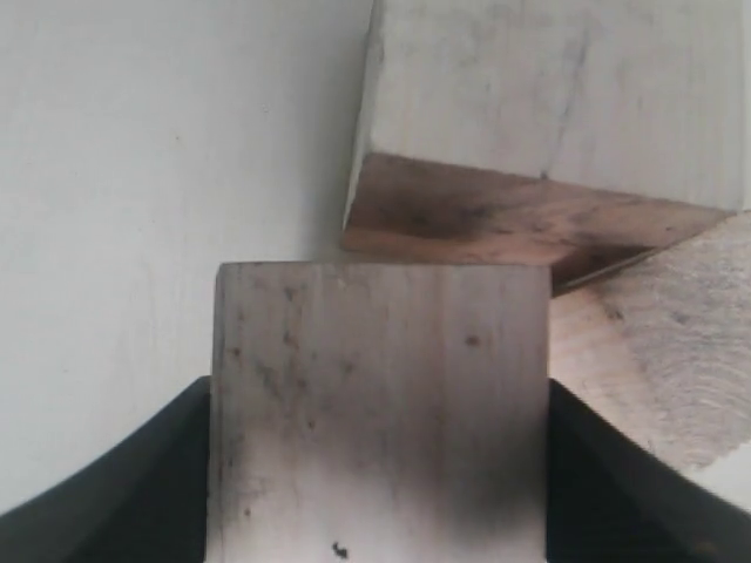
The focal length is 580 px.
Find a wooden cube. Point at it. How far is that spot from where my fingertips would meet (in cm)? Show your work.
Where the fingertips would meet: at (381, 421), depth: about 12.0 cm
Wooden cube: at (381, 353), depth: about 9.4 cm
Ahead = object depth - fingertip depth = 9.4 - 12.0 = -2.6 cm
Right of the fingertips: about 0.0 cm
Down from the fingertips: about -1.8 cm
Distance = sqrt(ahead^2 + right^2 + down^2) = sqrt((-2.6)^2 + 0.0^2 + (-1.8)^2) = 3.2 cm
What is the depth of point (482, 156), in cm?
11.4
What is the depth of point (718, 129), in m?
0.122
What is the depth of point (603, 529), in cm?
8.1
